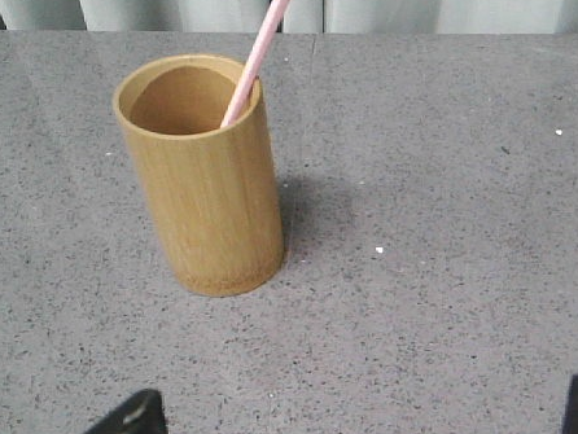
If the robot's rightward approach in the camera view was meant to end in line with the bamboo cup, which error did it make, overshot or stopped short? Overshot
If the gripper slid straight sideways into the bamboo cup, which side of the bamboo cup, as the camera sees it, would take the hit, left or right? Right
